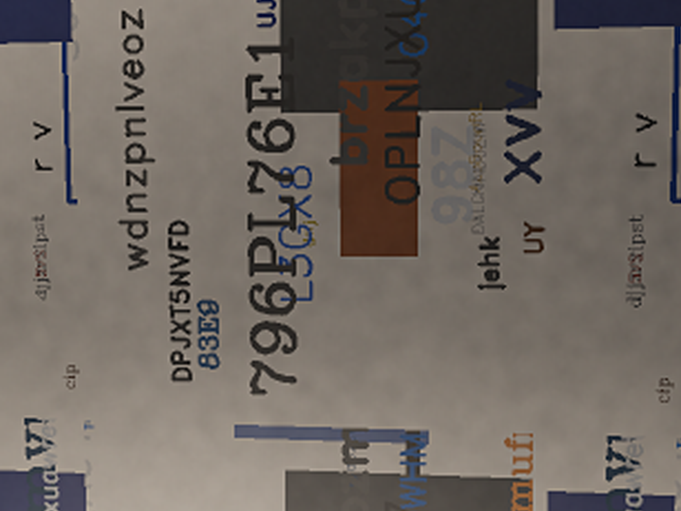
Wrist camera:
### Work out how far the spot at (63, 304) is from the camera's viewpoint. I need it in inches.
about 5.6 in

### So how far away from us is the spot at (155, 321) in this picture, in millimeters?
about 141 mm

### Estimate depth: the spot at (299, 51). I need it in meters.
about 0.136 m

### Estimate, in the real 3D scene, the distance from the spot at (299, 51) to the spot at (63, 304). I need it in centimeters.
about 4.1 cm

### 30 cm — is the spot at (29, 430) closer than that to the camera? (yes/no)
yes

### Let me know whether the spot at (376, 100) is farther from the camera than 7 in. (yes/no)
no

